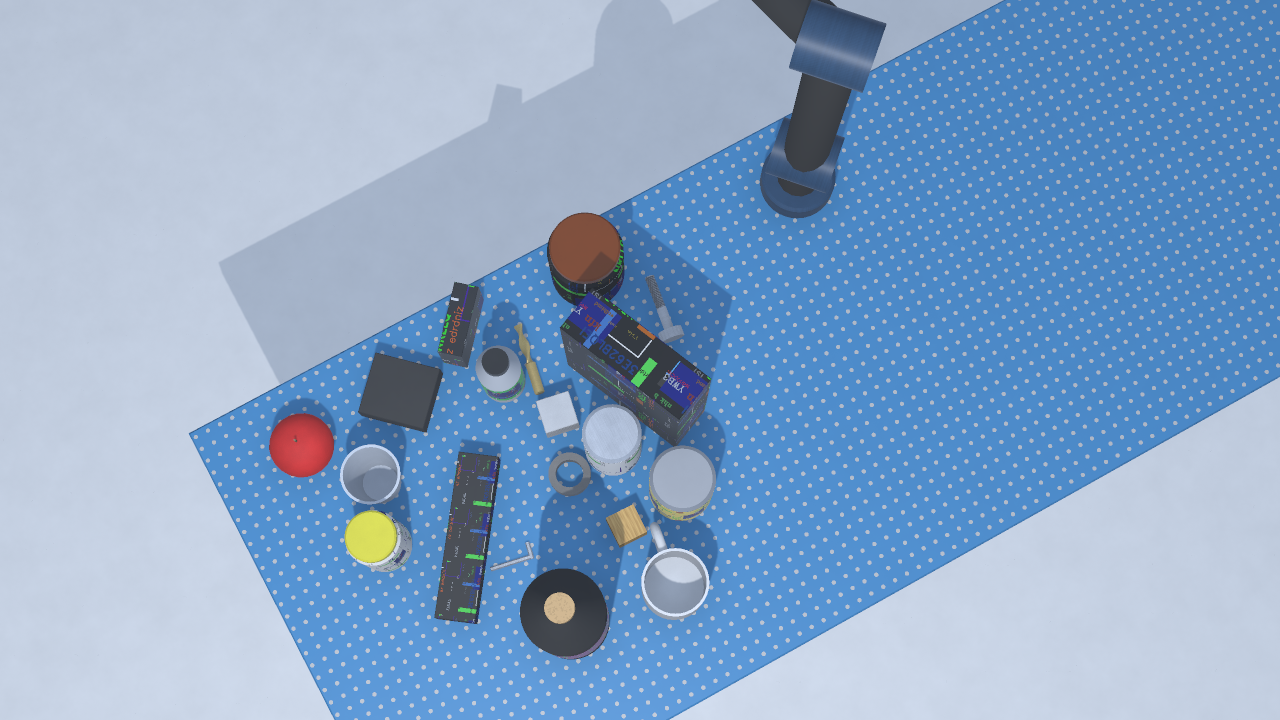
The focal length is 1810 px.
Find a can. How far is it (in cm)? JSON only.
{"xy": [612, 439], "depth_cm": 199.6}
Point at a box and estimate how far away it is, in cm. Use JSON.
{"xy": [460, 324], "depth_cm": 207.1}
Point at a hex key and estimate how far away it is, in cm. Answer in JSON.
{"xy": [517, 560], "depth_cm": 208.9}
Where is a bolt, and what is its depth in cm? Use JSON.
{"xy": [663, 313], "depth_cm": 212.5}
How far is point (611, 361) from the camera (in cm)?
191.1
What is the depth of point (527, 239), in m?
2.894
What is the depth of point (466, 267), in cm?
288.6
